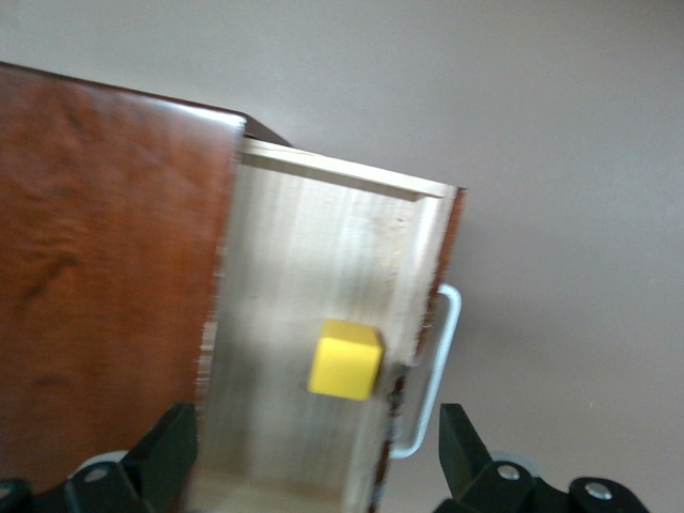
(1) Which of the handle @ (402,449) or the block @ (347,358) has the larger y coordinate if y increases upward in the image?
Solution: the block
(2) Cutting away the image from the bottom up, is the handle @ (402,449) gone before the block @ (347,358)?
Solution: yes
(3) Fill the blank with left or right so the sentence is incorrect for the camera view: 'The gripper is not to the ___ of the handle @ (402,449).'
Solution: left
